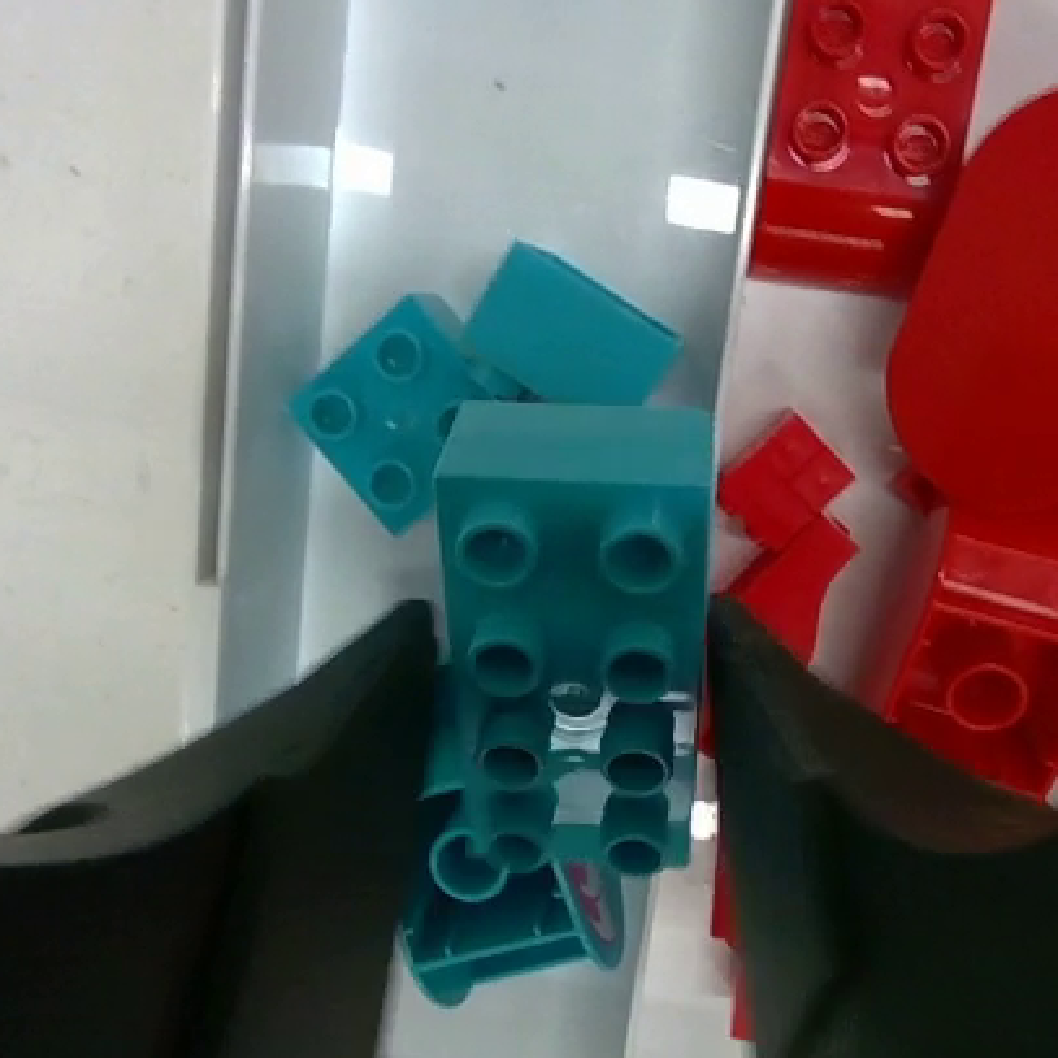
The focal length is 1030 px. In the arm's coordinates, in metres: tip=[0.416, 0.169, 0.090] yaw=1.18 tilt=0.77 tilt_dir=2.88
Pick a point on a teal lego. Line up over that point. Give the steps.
Teal lego: pixel (378, 412)
Spot straight below the gripper: (569, 618)
Gap right in the picture ≈ -0.038 m
Gap up in the picture ≈ 0.030 m
Picture right, in the arm's axes = (cos(yaw), sin(yaw)) = (cos(1.18), sin(1.18)) = (0.381, 0.925)
Picture up, in the arm's axes = (-sin(yaw), cos(yaw)) = (-0.925, 0.381)
Move = gap right · picture right + gap up · picture up = -0.038 · (0.381, 0.925) + 0.030 · (-0.925, 0.381) = (-0.042, -0.024) m
Target = tip + move = (0.416, 0.169) + (-0.042, -0.024) = (0.374, 0.145) m
Length of the move = √((-0.042)² + (-0.024)²) = 0.048 m
Lined up already (within 0.02 m)? 0.048 ≥ 0.02, so no
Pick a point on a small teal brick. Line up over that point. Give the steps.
Small teal brick: pixel (552, 328)
Spot straight below the gripper: (569, 618)
Gap right in the picture ≈ -0.006 m
Gap up in the picture ≈ 0.043 m
Picture right, in the arm's axes = (cos(yaw), sin(yaw)) = (cos(1.18), sin(1.18)) = (0.381, 0.925)
Picture up, in the arm's axes = (-sin(yaw), cos(yaw)) = (-0.925, 0.381)
Move = gap right · picture right + gap up · picture up = -0.006 · (0.381, 0.925) + 0.043 · (-0.925, 0.381) = (-0.042, 0.011) m
Target = tip + move = (0.416, 0.169) + (-0.042, 0.011) = (0.374, 0.180) m
Length of the move = √((-0.042)² + 0.011²) = 0.043 m
Lined up already (within 0.02 m)? 0.043 ≥ 0.02, so no
